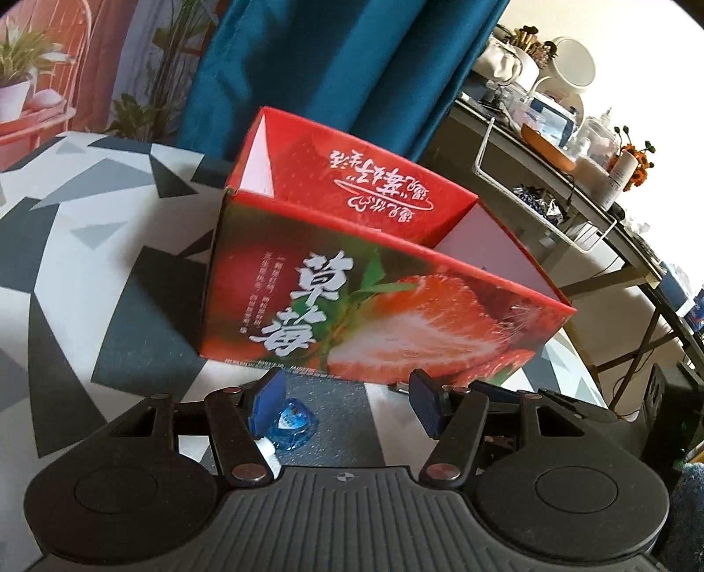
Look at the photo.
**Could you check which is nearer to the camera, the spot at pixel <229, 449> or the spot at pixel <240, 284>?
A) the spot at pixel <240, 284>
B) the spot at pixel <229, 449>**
B)

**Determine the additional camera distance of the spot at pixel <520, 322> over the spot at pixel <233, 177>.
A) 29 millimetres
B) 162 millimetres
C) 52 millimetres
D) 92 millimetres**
D)

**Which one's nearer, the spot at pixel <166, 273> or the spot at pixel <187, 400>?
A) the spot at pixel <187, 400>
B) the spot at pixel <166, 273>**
A)

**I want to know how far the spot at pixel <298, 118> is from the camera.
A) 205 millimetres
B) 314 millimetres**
B)

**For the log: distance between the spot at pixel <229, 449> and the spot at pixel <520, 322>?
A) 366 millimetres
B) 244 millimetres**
B)

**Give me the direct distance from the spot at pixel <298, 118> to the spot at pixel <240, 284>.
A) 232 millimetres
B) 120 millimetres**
A)

